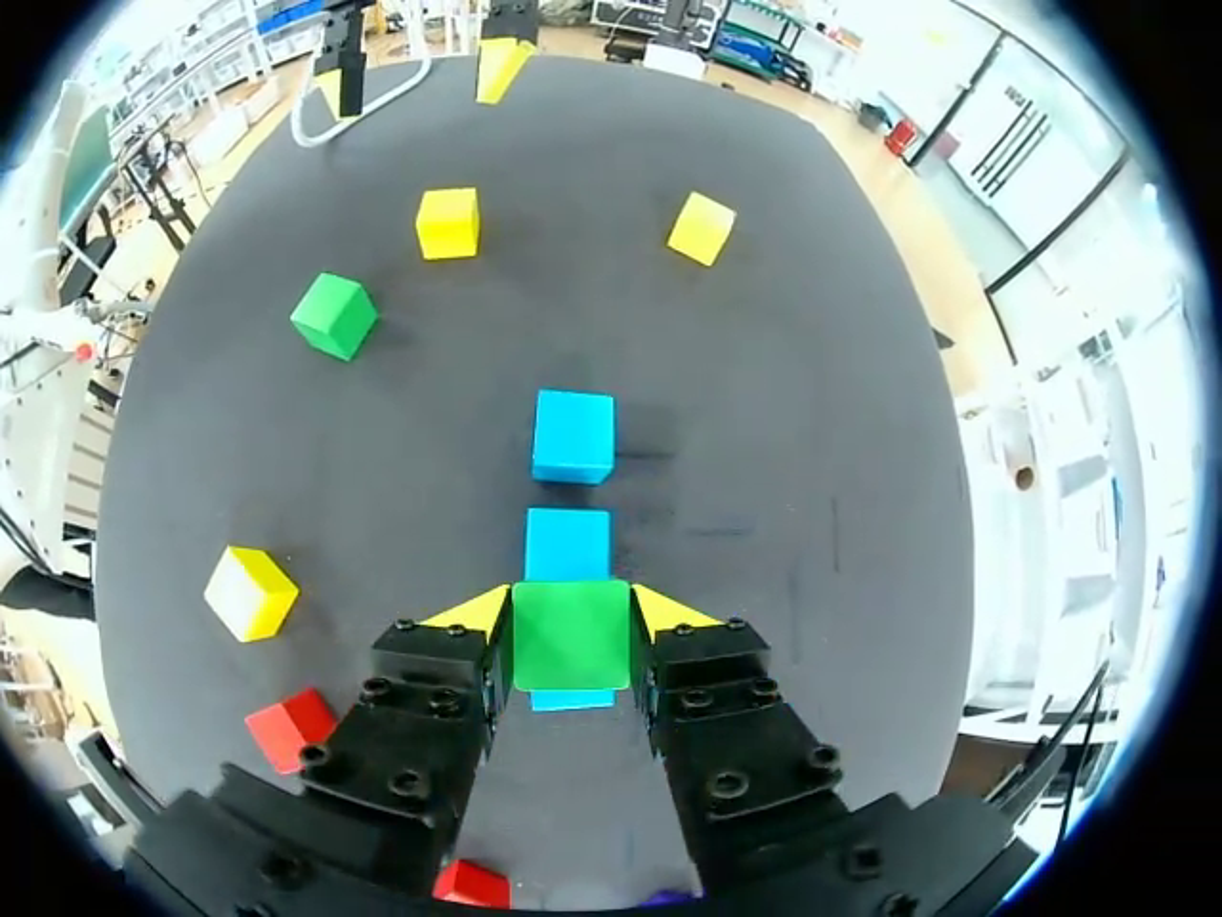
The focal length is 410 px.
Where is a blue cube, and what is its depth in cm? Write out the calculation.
Location: (575, 421)
Opposite edges: (536, 435), (614, 440)
Size in the image = √((614 − 536)² + (440 − 435)²) = 78 px
Physical size ≈ 3.0 cm
Distance from the camera = focal length × physical size ÷ size in the image = 410 × 3.0 ÷ 78 = 15.8 cm
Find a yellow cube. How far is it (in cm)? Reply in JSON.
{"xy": [707, 220], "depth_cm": 20.3}
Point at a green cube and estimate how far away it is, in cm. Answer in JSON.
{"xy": [569, 625], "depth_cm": 9.4}
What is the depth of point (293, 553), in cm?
14.8
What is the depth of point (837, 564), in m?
0.18
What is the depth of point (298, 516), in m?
0.15
